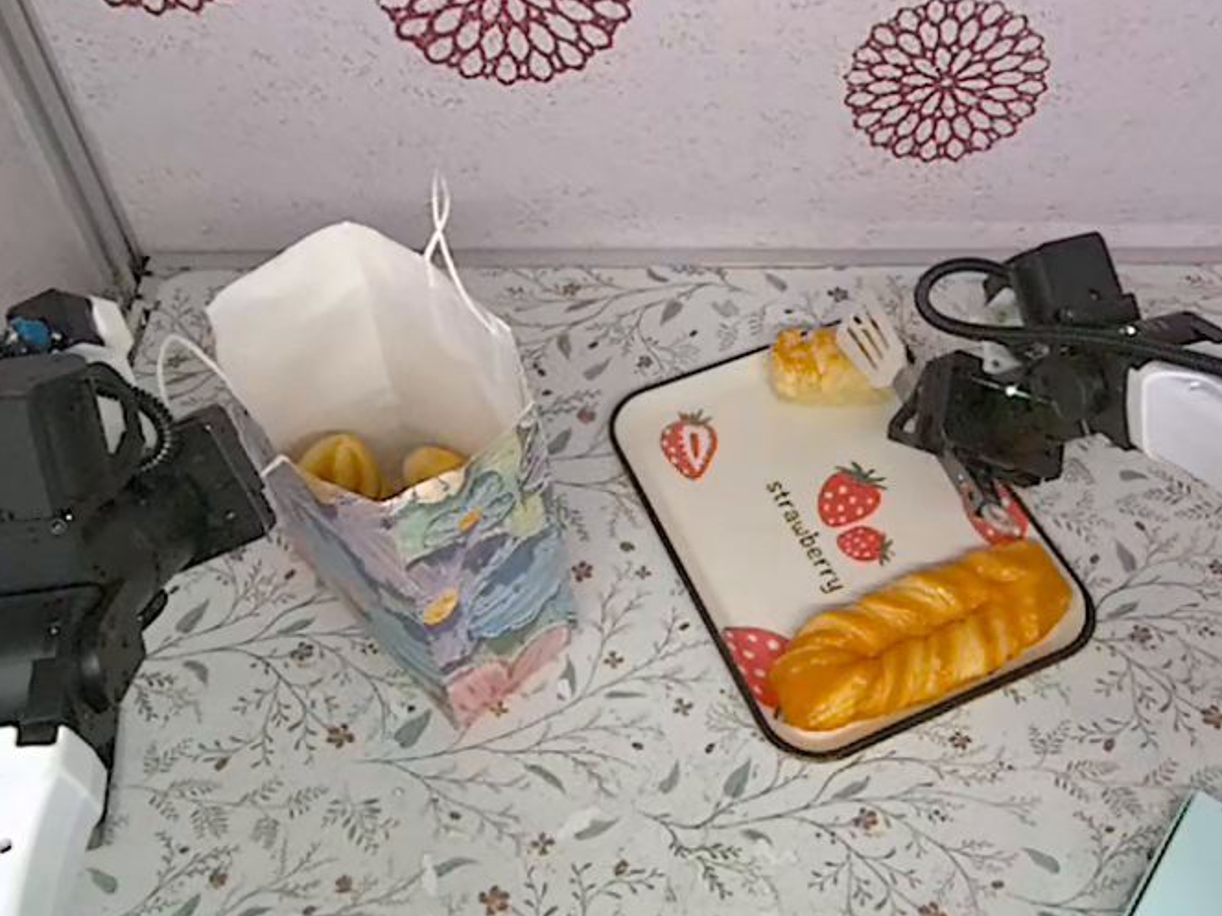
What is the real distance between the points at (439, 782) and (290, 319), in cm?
32.7
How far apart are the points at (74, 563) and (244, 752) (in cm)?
45.1
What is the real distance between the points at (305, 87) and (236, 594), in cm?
42.1
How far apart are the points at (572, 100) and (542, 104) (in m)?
0.025
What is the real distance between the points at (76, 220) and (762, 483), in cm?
65.2
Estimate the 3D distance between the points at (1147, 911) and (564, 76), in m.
0.762
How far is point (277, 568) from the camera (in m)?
1.040
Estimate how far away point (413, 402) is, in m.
1.028
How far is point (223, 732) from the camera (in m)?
0.954
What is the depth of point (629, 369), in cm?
116.5
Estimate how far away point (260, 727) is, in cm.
95.5
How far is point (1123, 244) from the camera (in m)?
1.287
